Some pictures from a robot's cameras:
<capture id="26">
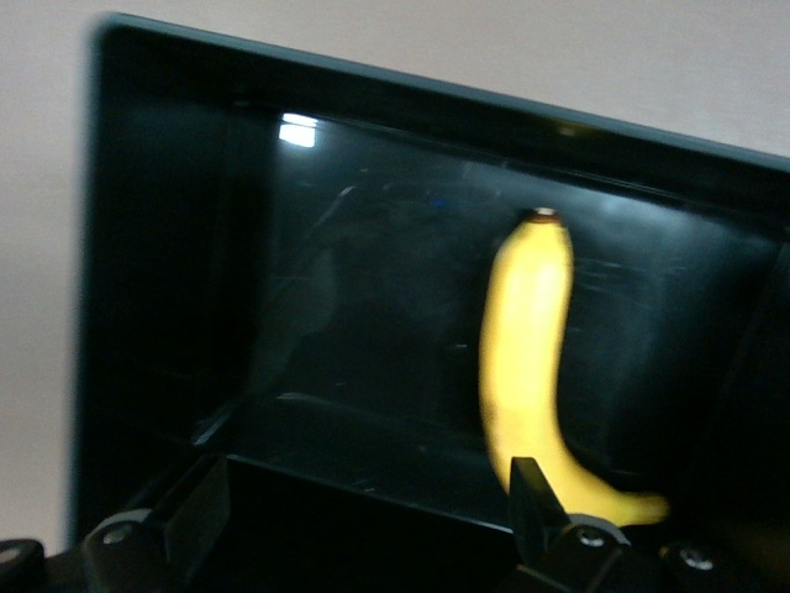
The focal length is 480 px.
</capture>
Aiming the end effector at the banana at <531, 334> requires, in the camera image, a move up.
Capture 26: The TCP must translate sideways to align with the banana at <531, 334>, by 0.073 m right.
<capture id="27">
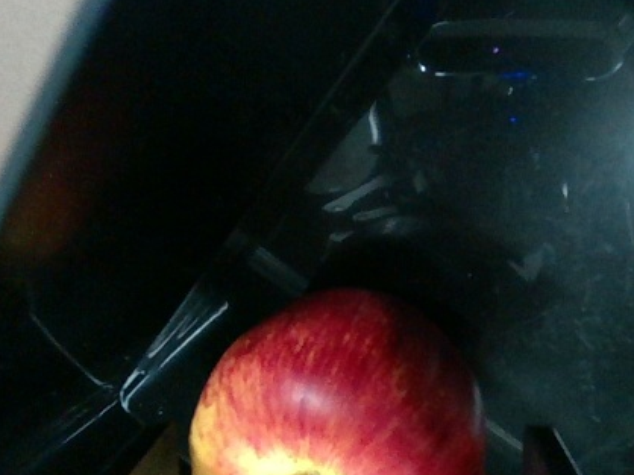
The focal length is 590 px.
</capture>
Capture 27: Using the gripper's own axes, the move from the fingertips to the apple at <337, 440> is 0.000 m left, 0.023 m up and 0.039 m back.
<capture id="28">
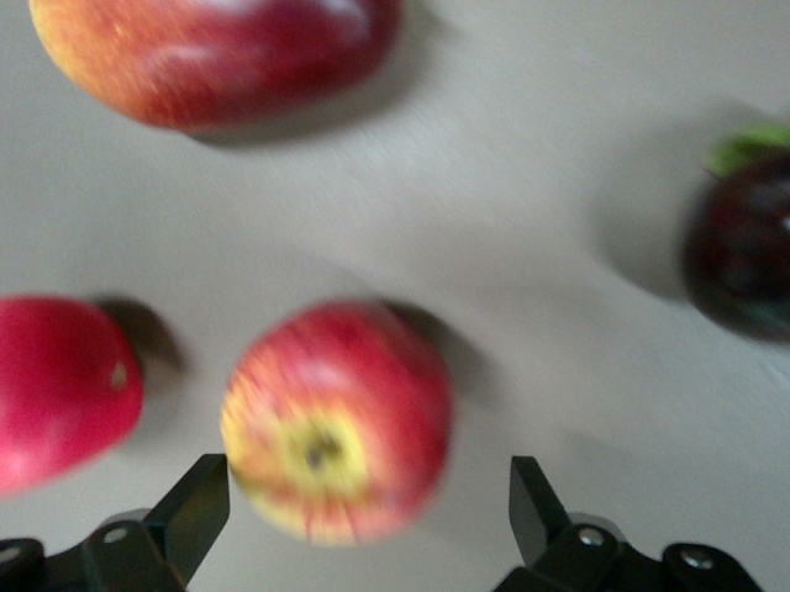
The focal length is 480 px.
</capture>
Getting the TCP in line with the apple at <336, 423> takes 0.007 m left and 0.031 m up.
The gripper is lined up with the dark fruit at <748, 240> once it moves 0.099 m right and 0.081 m up.
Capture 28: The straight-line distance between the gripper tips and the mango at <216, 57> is 0.139 m.
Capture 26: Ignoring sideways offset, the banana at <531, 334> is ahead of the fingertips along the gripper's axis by 0.068 m.
